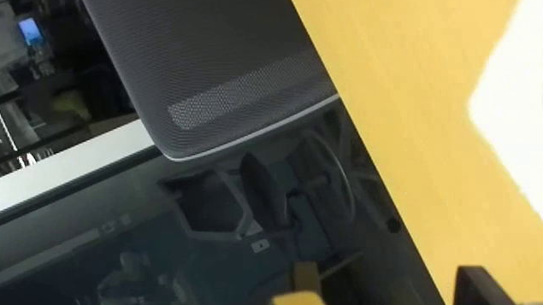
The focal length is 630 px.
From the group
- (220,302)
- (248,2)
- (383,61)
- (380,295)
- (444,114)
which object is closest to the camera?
(444,114)

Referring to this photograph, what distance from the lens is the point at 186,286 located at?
3267 mm

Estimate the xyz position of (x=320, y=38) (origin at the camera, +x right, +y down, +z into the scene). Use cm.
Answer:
(4.2, -9.7, 55.1)

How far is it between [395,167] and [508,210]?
13.6cm

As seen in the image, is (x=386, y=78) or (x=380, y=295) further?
(x=380, y=295)

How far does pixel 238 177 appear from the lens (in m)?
3.30

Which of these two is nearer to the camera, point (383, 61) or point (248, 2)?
point (383, 61)

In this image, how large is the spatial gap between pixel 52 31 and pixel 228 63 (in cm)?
469.7

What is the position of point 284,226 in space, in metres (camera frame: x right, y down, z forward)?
(0.069, 0.404, 3.360)

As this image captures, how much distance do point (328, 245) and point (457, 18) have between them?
10.397ft

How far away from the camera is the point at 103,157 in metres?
2.80

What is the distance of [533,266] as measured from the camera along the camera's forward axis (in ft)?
1.29

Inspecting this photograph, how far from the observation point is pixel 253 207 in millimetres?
3322

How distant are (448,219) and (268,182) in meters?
2.88

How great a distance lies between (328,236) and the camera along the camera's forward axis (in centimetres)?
347.0

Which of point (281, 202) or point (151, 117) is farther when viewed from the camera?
point (281, 202)

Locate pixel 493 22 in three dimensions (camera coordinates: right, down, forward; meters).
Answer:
(0.117, -0.068, 0.338)

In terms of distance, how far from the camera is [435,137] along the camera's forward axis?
1.452 ft

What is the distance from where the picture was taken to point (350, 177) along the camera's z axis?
3261 millimetres

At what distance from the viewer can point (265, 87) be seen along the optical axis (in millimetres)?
745

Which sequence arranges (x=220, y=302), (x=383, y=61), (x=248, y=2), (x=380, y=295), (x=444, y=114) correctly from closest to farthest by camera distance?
(x=444, y=114), (x=383, y=61), (x=248, y=2), (x=220, y=302), (x=380, y=295)

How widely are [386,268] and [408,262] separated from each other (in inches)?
5.60

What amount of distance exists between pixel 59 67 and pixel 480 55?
5.02 meters
